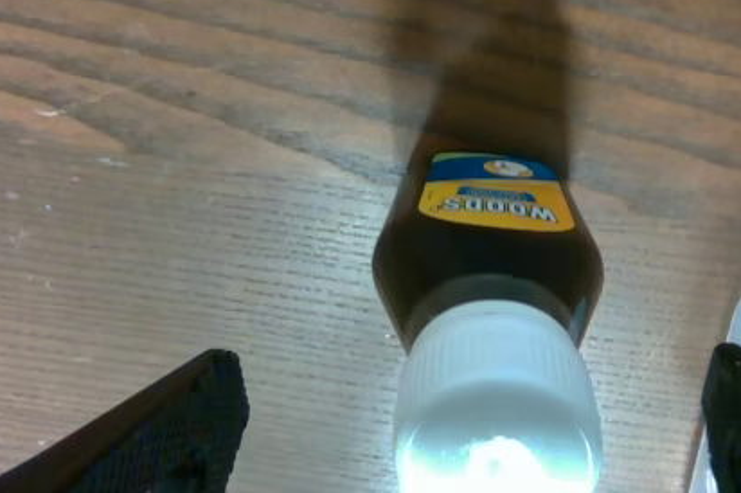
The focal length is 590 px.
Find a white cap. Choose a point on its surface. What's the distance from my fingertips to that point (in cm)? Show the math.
Where the fingertips would meet: pixel (454, 377), depth ≈ 9.5 cm
White cap: pixel (497, 412), depth ≈ 7.4 cm
Ahead = object depth - fingertip depth = 7.4 - 9.5 = -2.1 cm
Right of the fingertips ≈ 0.6 cm
Down from the fingertips ≈ -0.3 cm
Straight-line distance = √(ahead² + right² + down²) = √((-2.1)² + 0.6² + (-0.3)²) = 2.2 cm
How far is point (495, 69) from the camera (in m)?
0.175
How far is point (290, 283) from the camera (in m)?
0.197
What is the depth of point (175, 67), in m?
0.177
